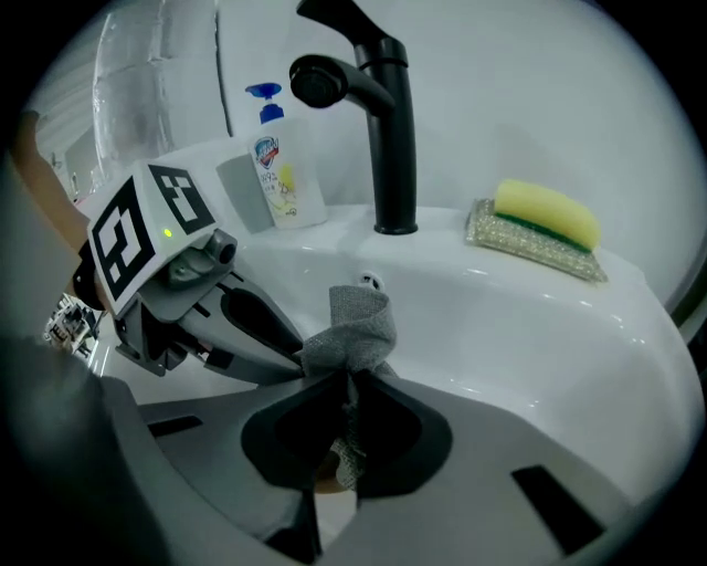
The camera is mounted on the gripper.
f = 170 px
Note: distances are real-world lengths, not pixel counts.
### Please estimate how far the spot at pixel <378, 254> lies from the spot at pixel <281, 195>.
around 15.7 cm

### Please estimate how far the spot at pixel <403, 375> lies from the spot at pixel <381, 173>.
around 19.7 cm

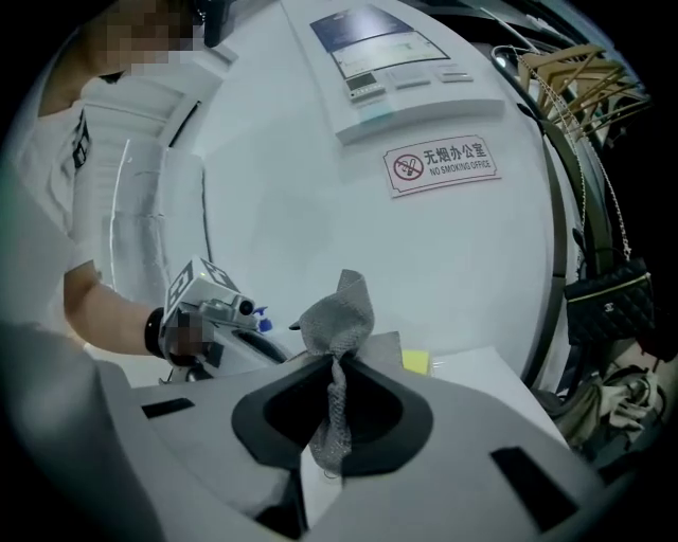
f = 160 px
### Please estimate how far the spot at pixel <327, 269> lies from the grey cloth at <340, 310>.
around 28.6 cm

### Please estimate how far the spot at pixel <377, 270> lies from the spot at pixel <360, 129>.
around 33.2 cm

